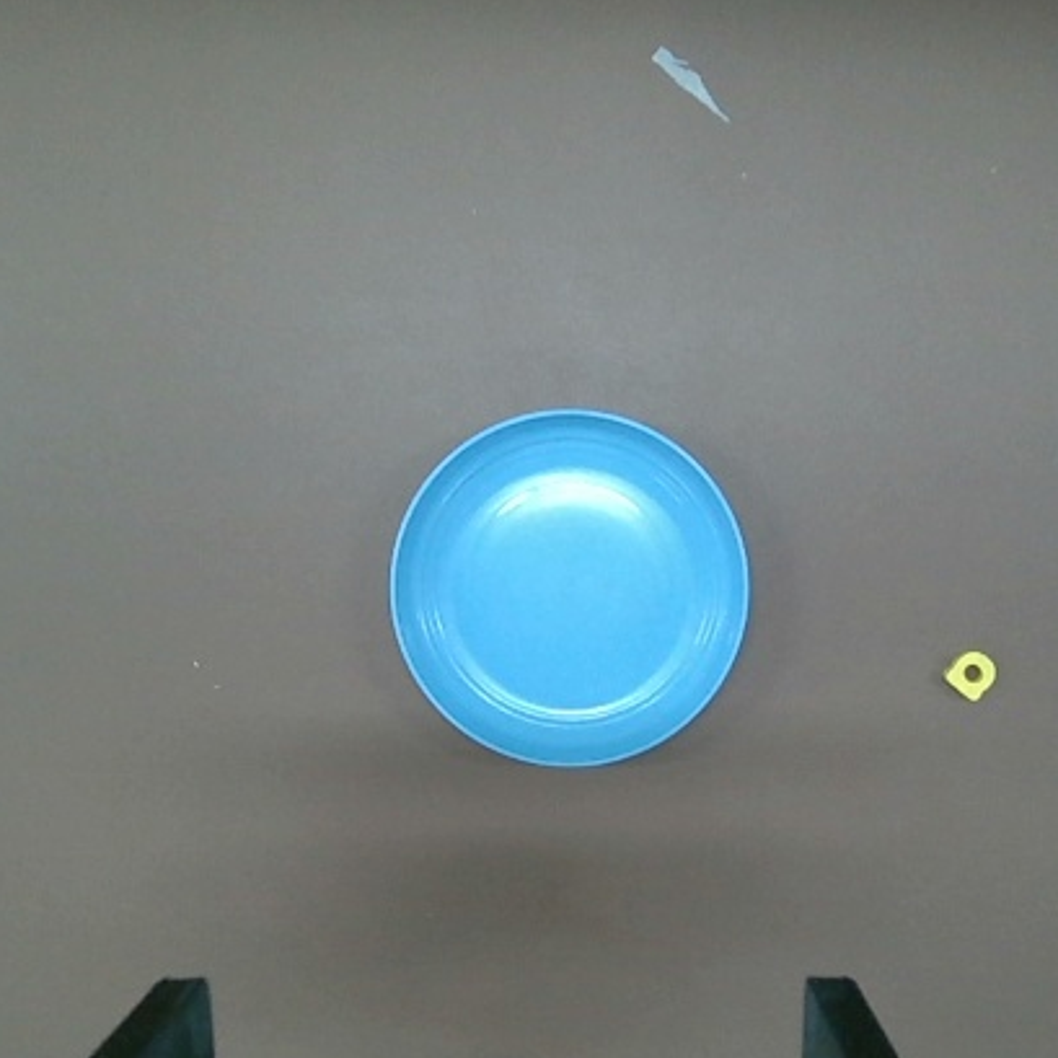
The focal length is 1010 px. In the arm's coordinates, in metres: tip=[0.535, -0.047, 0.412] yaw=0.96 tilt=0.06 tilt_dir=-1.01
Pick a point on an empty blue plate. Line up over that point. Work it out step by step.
Empty blue plate: pixel (567, 585)
Spot straight below the gripper: (573, 628)
Error right in the image ~ -0.003 m
Error up in the image ~ 0.025 m
Image right, in the arm's axes = (cos(yaw), sin(yaw)) = (cos(0.96), sin(0.96)) = (0.574, 0.819)
Image up, in the arm's axes = (-sin(yaw), cos(yaw)) = (-0.819, 0.574)
Move = error right * image right + error up * image up = -0.003 * (0.574, 0.819) + 0.025 * (-0.819, 0.574) = (-0.022, 0.012) m
New position = tip + move = (0.535, -0.047) + (-0.022, 0.012) = (0.513, -0.035) m
Length of the move = sqrt((-0.022)**2 + 0.012**2) = 0.025 m
Lined up before the move (within 0.02 m)? 0.025 >= 0.02, so no
